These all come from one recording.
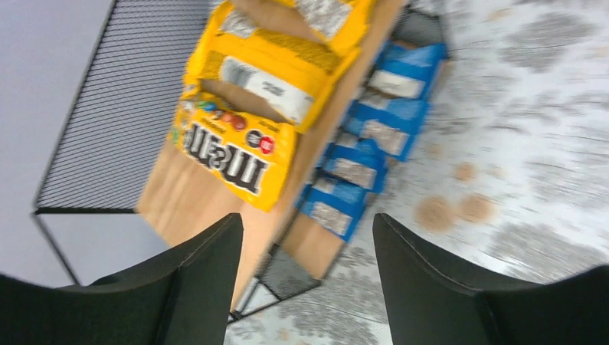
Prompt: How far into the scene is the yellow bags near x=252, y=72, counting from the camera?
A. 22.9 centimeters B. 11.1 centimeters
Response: A. 22.9 centimeters

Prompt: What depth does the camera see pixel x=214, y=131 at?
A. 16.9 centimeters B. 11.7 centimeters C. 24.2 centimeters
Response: C. 24.2 centimeters

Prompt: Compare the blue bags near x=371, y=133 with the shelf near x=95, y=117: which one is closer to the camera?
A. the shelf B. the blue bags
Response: B. the blue bags

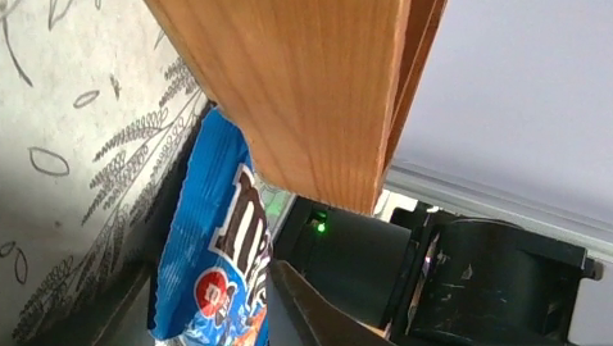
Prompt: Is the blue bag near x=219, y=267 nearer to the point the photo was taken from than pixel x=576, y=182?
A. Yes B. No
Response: A. Yes

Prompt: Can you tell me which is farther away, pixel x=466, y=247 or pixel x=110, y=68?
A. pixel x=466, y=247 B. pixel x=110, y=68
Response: A. pixel x=466, y=247

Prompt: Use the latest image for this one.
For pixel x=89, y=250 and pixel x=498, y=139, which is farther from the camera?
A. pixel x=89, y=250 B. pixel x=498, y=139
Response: B. pixel x=498, y=139

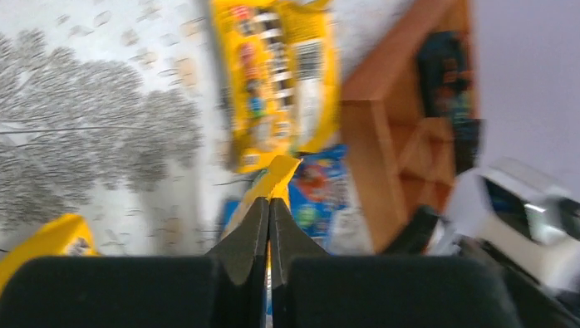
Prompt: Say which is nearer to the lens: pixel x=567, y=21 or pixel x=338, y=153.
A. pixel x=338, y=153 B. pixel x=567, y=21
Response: A. pixel x=338, y=153

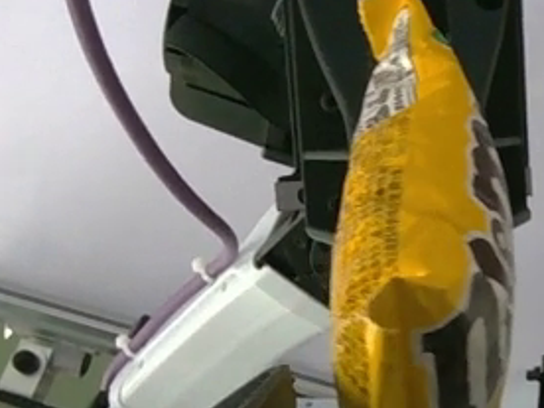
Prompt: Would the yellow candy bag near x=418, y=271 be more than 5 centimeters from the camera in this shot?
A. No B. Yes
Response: B. Yes

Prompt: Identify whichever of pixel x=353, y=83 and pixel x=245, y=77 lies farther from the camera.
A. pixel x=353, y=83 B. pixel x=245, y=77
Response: B. pixel x=245, y=77

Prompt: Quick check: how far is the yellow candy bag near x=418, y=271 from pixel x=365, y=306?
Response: 0.9 centimeters

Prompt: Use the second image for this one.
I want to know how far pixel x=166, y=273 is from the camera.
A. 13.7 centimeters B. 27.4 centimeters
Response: A. 13.7 centimeters

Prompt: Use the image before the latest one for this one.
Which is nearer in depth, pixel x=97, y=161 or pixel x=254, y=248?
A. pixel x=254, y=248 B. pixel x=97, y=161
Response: A. pixel x=254, y=248

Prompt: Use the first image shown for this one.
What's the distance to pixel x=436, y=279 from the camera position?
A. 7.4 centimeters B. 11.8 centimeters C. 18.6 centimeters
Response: A. 7.4 centimeters

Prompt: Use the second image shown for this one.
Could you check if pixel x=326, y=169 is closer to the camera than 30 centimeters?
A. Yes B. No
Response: A. Yes

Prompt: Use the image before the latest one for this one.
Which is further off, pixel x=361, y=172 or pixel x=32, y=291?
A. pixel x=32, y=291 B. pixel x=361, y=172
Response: B. pixel x=361, y=172

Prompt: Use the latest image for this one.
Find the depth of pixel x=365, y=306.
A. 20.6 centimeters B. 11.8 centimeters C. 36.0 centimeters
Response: B. 11.8 centimeters

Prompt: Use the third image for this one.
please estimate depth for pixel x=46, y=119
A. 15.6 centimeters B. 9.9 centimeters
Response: A. 15.6 centimeters

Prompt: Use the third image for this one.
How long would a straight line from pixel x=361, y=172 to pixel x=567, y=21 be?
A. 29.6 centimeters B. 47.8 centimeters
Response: B. 47.8 centimeters

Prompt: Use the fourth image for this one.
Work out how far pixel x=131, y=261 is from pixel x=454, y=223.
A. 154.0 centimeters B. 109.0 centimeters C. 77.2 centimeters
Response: C. 77.2 centimeters

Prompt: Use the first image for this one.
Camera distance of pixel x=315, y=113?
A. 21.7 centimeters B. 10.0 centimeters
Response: A. 21.7 centimeters

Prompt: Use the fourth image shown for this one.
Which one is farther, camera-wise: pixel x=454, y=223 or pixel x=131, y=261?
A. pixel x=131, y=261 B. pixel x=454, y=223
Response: A. pixel x=131, y=261

